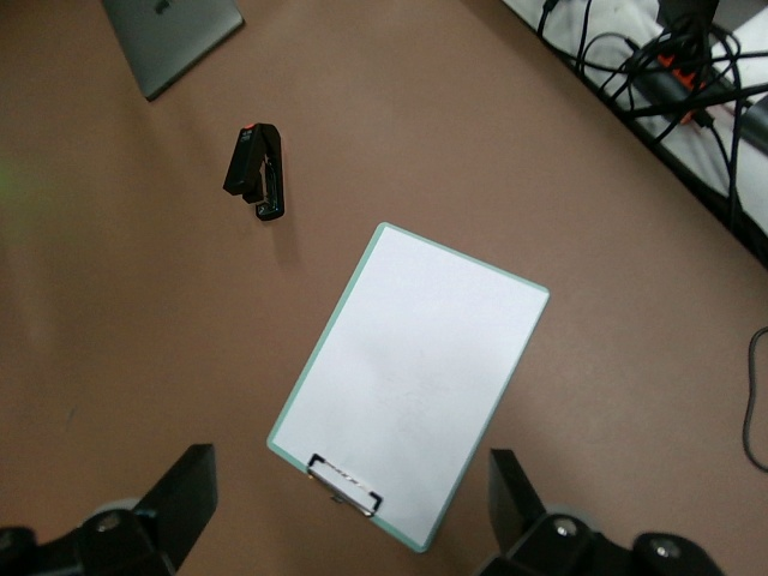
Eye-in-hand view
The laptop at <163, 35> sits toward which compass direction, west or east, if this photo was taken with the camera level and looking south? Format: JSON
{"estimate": "east"}

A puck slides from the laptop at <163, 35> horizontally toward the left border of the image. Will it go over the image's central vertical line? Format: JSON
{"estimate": "no"}

